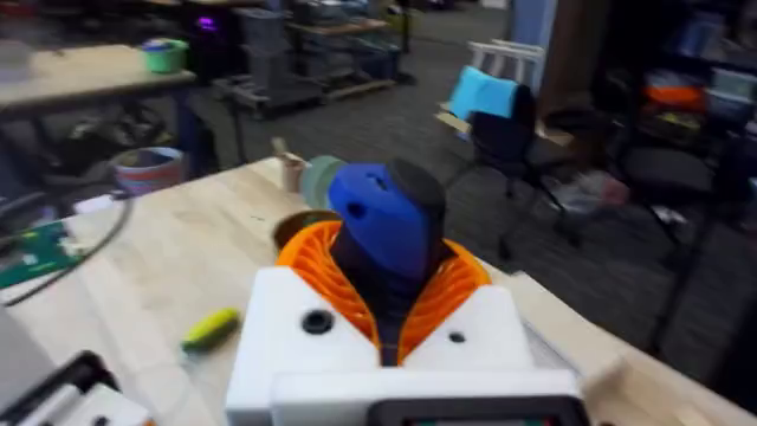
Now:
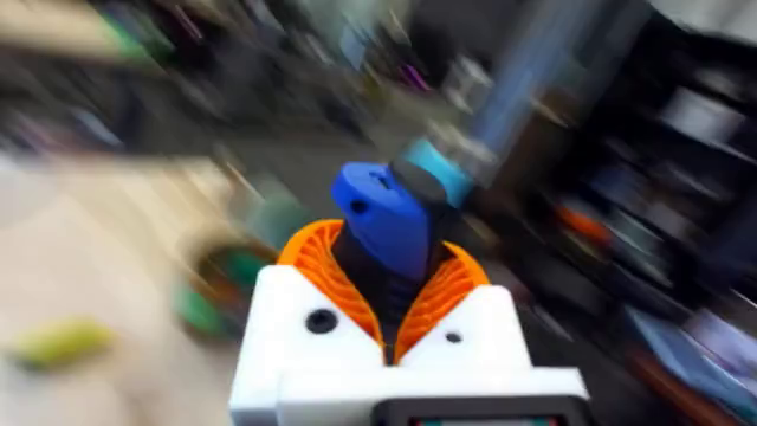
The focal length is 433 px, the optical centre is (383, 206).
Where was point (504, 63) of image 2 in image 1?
out of view
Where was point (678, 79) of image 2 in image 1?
out of view
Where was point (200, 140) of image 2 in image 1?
[261, 134]
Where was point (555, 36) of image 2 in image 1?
out of view
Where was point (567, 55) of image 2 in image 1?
out of view
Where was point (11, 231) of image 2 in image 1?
[132, 252]
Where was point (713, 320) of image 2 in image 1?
out of view
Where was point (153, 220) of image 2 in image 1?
[232, 214]
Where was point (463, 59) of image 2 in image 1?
out of view
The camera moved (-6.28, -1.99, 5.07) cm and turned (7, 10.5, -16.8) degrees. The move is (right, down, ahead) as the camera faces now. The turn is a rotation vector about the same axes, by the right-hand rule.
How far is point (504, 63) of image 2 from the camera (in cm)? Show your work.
In image 1: out of view, so can't triangulate
Depth ≈ 356.1 cm
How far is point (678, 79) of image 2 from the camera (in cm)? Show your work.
In image 1: out of view, so can't triangulate
Depth ≈ 317.7 cm
